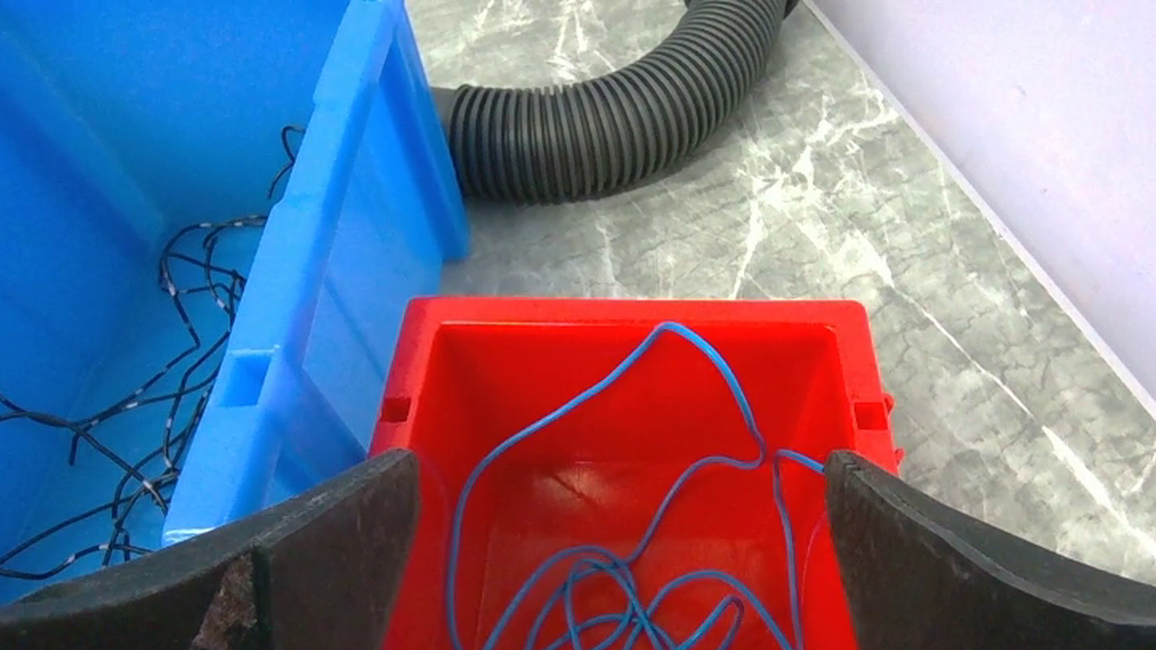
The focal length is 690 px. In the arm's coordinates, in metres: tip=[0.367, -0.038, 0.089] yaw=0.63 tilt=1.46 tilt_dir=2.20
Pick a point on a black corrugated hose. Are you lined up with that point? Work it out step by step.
Black corrugated hose: pixel (550, 144)
Spot straight below the gripper: (634, 578)
Gap right in the image ≈ -0.036 m
Gap up in the image ≈ 0.172 m
Image right, in the arm's axes = (cos(yaw), sin(yaw)) = (cos(0.63), sin(0.63)) = (0.808, 0.589)
Image up, in the arm's axes = (-sin(yaw), cos(yaw)) = (-0.589, 0.808)
Move = gap right × image right + gap up × image up = -0.036 × (0.808, 0.589) + 0.172 × (-0.589, 0.808) = (-0.130, 0.118) m
Target = tip + move = (0.367, -0.038) + (-0.130, 0.118) = (0.237, 0.080) m
Length of the move = √((-0.130)² + 0.118²) = 0.176 m
Lined up (within 0.02 m)? 0.176 ≥ 0.02, so no
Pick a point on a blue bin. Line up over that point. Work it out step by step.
Blue bin: pixel (131, 99)
Spot straight below the gripper: (634, 578)
Gap right in the image ≈ -0.185 m
Gap up in the image ≈ 0.159 m
Image right, in the arm's axes = (cos(yaw), sin(yaw)) = (cos(0.63), sin(0.63)) = (0.808, 0.589)
Image up, in the arm's axes = (-sin(yaw), cos(yaw)) = (-0.589, 0.808)
Move = gap right × image right + gap up × image up = -0.185 × (0.808, 0.589) + 0.159 × (-0.589, 0.808) = (-0.243, 0.020) m
Target = tip + move = (0.367, -0.038) + (-0.243, 0.020) = (0.124, -0.018) m
Length of the move = √((-0.243)² + 0.020²) = 0.244 m
Lined up already (within 0.02 m)? 0.244 ≥ 0.02, so no
